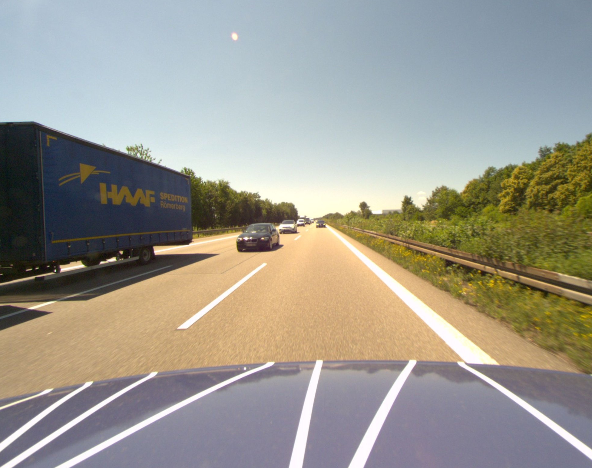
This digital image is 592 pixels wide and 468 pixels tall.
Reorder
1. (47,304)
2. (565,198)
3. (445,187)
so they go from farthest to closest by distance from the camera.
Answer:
(445,187)
(565,198)
(47,304)

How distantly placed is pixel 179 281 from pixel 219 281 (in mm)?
1254

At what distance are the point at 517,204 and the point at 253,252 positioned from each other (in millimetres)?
55893

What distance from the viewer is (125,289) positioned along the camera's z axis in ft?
25.1

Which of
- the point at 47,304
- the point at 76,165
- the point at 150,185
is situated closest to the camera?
the point at 47,304

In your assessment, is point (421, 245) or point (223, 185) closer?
point (421, 245)

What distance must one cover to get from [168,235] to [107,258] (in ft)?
8.69

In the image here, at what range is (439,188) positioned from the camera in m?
67.8

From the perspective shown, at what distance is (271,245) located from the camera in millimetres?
14646

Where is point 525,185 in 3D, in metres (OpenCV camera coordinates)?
(42.98, -8.95, 47.46)

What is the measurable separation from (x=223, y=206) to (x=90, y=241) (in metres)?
43.3

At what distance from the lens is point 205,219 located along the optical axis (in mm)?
47555

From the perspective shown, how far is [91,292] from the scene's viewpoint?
7.51 meters

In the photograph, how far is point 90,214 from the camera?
8399 mm

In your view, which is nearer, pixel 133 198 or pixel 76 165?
pixel 76 165

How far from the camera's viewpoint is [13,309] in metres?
6.38

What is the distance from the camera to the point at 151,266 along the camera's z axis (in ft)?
37.8

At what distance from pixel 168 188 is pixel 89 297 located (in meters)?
6.52

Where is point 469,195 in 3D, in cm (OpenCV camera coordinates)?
(4069, -901, 6055)

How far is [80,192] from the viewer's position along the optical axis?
26.5 feet

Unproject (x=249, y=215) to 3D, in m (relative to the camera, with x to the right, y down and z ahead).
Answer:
(-10.50, -4.34, 65.69)

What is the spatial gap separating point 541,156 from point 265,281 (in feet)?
201

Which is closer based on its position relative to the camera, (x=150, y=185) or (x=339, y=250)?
(x=150, y=185)
